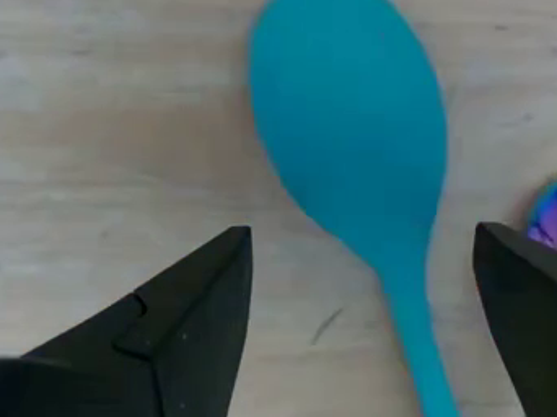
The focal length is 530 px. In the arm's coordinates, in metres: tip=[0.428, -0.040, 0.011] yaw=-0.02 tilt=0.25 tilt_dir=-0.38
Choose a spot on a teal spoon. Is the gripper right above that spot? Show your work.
Teal spoon: at (350, 144)
Where the gripper would land: (346, 219)
Error right in the picture ≈ 0.001 m
Error up in the picture ≈ 0.017 m
Picture right, in the arm's axes = (cos(yaw), sin(yaw)) = (cos(-0.02), sin(-0.02)) = (1.000, -0.020)
Picture up, in the arm's axes = (-sin(yaw), cos(yaw)) = (0.020, 1.000)
Move = error right × picture right + error up × picture up = 0.001 × (1.000, -0.020) + 0.017 × (0.020, 1.000) = (0.001, 0.017) m
Goal = tip + move = (0.428, -0.040) + (0.001, 0.017) = (0.429, -0.023) m
Distance to move = √(0.001² + 0.017²) = 0.017 m
Lined up (within 0.02 m)? 0.017 < 0.02, so yes
